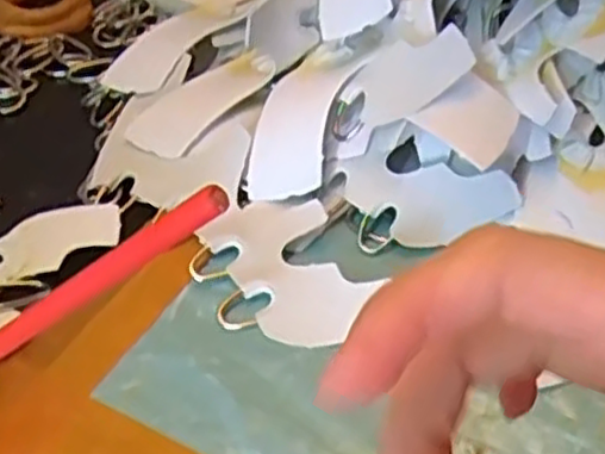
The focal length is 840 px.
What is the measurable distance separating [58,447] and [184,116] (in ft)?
0.57

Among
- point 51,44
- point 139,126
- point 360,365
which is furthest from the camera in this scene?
point 51,44

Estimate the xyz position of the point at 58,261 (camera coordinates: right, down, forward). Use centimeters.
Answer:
(-11.0, 1.5, 39.0)

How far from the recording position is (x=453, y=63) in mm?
358

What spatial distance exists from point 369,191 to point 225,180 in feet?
0.23

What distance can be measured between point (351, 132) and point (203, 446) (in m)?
0.16

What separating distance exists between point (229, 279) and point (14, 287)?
96 millimetres

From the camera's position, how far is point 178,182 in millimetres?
411

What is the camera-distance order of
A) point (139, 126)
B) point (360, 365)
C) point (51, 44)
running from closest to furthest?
point (360, 365) → point (139, 126) → point (51, 44)

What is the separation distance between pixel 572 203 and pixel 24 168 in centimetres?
27.7

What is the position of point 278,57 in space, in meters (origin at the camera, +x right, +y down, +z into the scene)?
(-0.012, -0.084, 0.416)

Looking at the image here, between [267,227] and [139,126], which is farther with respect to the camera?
[139,126]

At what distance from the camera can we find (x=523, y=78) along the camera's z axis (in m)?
0.35

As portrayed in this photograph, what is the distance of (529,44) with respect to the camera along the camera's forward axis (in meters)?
0.36

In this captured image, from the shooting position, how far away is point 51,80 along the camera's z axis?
1.623 feet

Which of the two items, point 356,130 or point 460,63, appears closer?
point 460,63

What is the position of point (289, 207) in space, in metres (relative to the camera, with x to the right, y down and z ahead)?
(-0.006, -0.009, 0.394)

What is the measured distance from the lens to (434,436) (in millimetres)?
177

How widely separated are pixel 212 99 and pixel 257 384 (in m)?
0.16

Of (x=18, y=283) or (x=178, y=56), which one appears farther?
(x=178, y=56)

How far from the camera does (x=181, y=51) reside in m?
0.46

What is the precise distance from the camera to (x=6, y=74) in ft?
1.63

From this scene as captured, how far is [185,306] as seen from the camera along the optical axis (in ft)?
1.24
